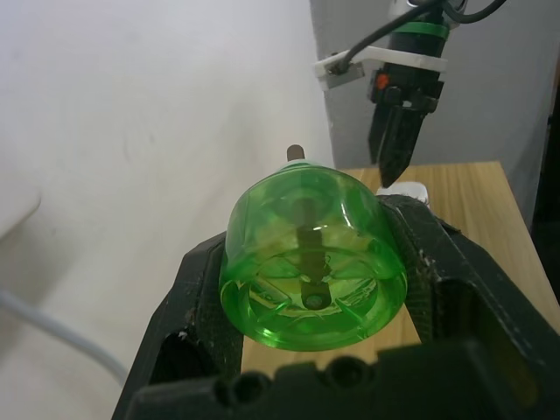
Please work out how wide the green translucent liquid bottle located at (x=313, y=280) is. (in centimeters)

4.2 cm

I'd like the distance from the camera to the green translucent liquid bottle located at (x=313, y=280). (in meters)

0.082 m

